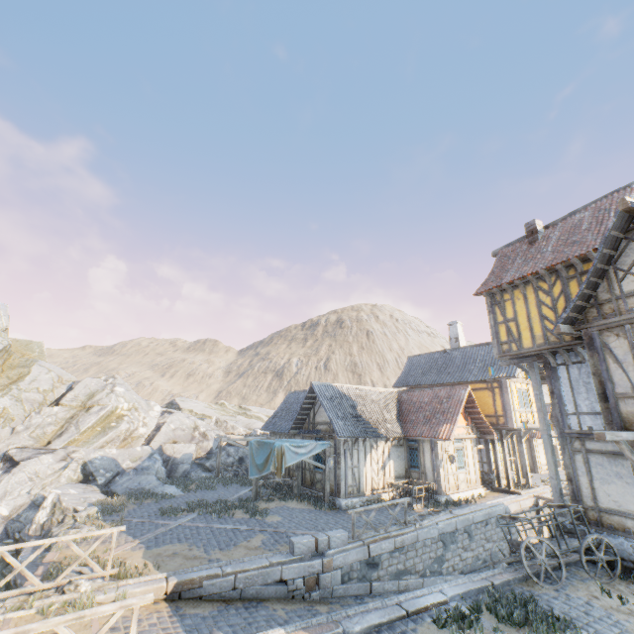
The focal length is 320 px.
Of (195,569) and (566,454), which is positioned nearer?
(195,569)

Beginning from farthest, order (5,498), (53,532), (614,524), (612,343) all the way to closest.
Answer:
(5,498) → (53,532) → (614,524) → (612,343)

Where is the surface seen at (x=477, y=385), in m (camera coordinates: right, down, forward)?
(11.25, 4.81, 22.16)

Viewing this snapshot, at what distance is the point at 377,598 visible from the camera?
10.6 meters

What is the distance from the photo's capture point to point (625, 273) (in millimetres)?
8758

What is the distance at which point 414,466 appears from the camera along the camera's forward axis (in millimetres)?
18938

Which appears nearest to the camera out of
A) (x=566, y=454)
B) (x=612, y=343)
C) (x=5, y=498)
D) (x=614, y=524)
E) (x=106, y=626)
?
(x=106, y=626)

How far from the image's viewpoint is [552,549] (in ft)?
30.2

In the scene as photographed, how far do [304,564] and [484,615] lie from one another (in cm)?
510

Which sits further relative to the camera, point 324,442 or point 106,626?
point 324,442

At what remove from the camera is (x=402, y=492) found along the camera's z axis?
18422 millimetres

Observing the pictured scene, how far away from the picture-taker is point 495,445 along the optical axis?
21.2 metres

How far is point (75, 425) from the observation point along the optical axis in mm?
21547

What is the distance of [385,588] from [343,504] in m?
4.69

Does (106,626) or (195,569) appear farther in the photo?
(195,569)

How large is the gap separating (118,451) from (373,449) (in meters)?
16.7

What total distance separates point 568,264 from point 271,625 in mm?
14718

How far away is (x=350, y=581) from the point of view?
35.2 ft

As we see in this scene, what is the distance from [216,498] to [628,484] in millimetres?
17775

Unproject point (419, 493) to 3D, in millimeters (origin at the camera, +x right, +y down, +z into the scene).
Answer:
(5766, 9945, 17828)

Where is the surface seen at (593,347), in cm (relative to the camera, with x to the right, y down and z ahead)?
(809, 88, 927)

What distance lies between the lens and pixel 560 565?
29.5 feet

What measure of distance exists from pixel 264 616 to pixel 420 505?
34.7 ft
